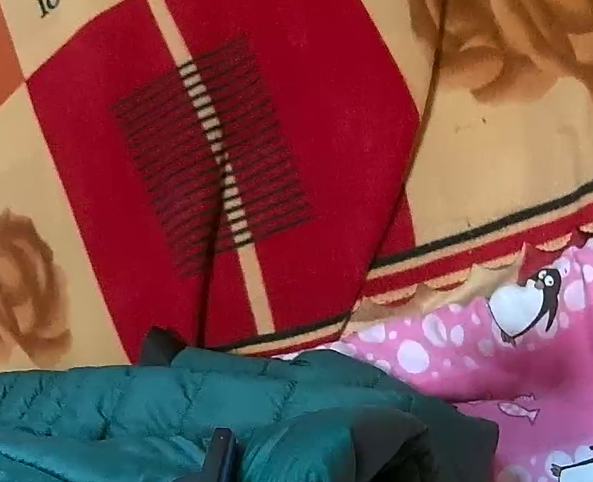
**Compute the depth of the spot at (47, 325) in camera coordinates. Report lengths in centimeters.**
32.8

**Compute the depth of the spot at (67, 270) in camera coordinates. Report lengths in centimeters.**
31.6

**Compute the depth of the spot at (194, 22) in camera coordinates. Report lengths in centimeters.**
27.3

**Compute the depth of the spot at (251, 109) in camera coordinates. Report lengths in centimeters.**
27.6

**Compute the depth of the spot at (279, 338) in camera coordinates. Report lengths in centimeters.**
28.5

